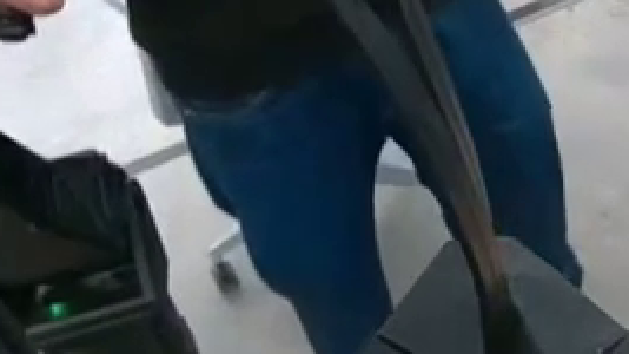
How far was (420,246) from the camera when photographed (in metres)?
1.690

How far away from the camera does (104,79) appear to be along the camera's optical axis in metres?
2.712

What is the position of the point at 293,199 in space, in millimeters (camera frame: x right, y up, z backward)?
(-20, -23, -830)

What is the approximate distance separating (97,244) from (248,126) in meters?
0.386

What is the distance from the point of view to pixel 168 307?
0.444 metres

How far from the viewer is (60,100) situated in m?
2.680

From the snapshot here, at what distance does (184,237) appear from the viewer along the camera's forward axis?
1.938m

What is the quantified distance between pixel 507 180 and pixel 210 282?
1.025 metres

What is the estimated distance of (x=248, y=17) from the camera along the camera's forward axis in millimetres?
683

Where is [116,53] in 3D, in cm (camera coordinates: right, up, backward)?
(-70.8, 45.3, -286.3)

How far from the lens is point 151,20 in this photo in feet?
2.314

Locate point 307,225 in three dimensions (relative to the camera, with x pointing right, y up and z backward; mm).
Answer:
(-5, -53, -854)

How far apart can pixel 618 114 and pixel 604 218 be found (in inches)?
15.62

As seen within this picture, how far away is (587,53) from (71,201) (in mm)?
2052

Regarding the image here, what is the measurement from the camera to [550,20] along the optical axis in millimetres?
2362

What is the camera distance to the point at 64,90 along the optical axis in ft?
8.919

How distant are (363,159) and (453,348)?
769mm
